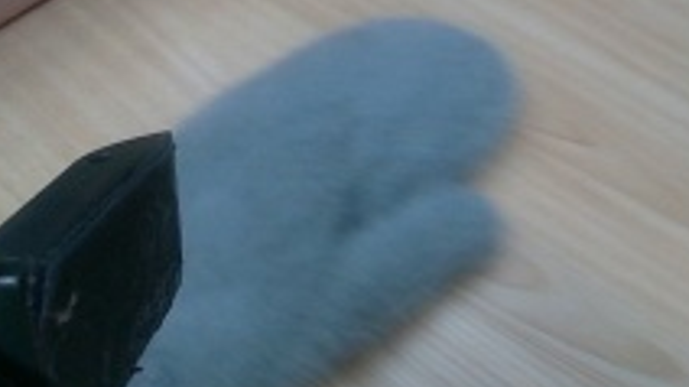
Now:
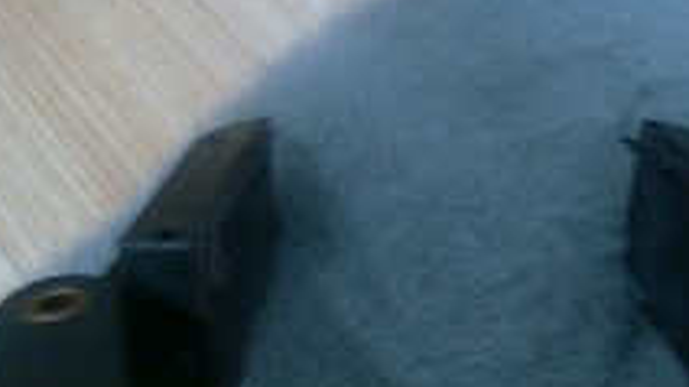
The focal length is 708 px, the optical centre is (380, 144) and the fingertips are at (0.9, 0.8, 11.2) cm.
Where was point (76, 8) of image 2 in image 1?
[79, 104]
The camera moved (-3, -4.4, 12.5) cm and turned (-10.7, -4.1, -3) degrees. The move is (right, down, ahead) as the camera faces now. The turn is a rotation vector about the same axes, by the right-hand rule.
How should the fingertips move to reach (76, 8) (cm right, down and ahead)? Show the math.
Match in image 1: (79, 104)
Lens distortion: small
With the camera's turn undone = (79, 104) rotated by (10.7, 4.1, 3) degrees = (135, -43)
Parallax in x = 135 - 76 = 59 px
Pixels from centre = 135 - 380 = -245 px
Depth = (focal length · move right - pixels from centre · move ahead) / parallax = (708 · (-3) - (-245) · 12.5) / 59 = (-2124 - (-3062.5)) / 59 = 938.5 / 59 = 15.9 cm
Right of the camera = (x - centre x) · depth / focal length = (76 - 380) · 15.9 / 708 = -6.8 cm
Down from the camera = (y - centre y) · depth / focal length = (8 - 144) · 15.9 / 708 = -3.1 cm
From the fingertips = (right, down, depth) - fingertips = (-6.8, -3.1, 15.9) - (0.9, 0.8, 11.2) = (-7.7, -3.9, 4.7) cm
If I closed now, would that point be between the fingertips? no
